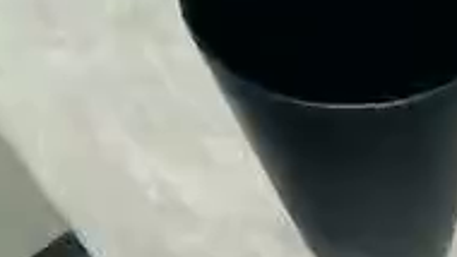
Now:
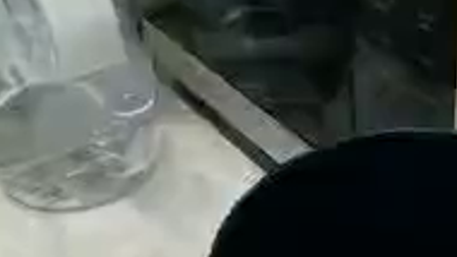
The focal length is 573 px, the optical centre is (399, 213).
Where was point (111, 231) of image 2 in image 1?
out of view
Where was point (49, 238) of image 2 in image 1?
out of view
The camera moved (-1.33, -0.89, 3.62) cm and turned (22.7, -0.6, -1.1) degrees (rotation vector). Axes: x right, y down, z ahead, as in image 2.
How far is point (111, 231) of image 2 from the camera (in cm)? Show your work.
Match in image 1: out of view, so can't triangulate
Depth by eye ≈ 35.7 cm
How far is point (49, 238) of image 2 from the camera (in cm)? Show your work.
Match in image 1: out of view, so can't triangulate
Depth by eye ≈ 35.1 cm
